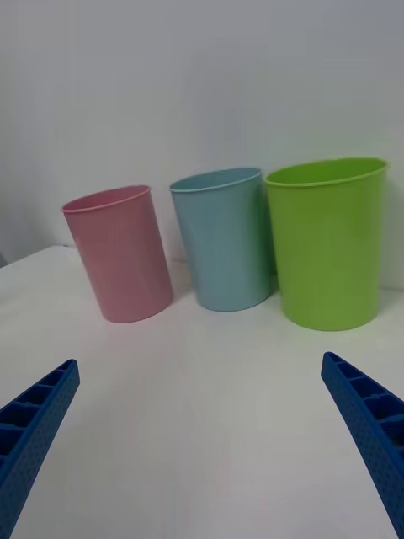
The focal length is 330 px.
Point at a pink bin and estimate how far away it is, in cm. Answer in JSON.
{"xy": [119, 244], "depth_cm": 54.8}
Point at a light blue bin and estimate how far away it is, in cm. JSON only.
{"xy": [225, 229], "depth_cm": 49.8}
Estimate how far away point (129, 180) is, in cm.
76.7
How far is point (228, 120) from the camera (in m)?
0.558
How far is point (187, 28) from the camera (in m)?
0.515
